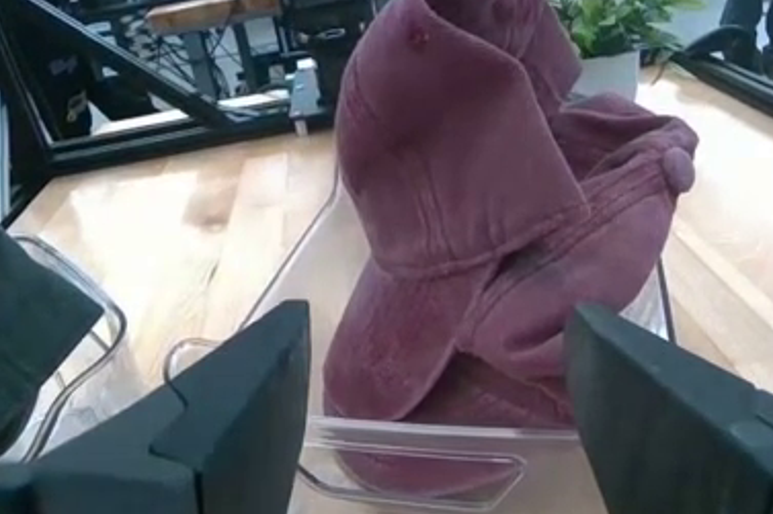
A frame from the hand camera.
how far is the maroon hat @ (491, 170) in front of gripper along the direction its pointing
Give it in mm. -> 114 millimetres
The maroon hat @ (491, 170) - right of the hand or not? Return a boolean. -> true
